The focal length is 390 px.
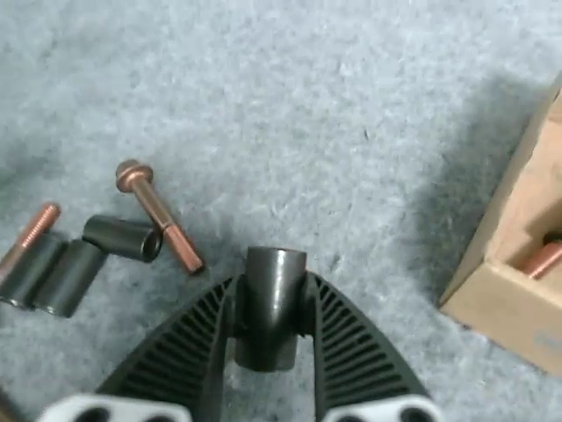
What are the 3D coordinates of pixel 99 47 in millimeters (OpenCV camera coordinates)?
(-140, -120, 290)

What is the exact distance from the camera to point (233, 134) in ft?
0.788

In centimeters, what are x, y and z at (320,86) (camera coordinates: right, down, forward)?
(1.9, -8.2, 26.0)

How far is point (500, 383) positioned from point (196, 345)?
134 mm

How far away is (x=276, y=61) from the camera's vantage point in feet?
0.902

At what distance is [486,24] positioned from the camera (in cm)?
28.7

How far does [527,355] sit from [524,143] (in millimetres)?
103

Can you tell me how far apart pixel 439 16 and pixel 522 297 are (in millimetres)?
237

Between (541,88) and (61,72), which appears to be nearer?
(541,88)

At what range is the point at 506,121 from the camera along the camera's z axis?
0.779 feet

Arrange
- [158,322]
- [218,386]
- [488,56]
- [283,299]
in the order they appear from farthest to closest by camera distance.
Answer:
[488,56] > [158,322] > [283,299] > [218,386]

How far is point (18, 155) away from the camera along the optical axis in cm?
23.8

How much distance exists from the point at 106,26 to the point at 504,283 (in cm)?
31.7

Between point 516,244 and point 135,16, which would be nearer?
point 516,244

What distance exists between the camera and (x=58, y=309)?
0.176 meters

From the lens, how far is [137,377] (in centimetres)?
8.0

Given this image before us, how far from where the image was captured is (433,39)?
0.281m
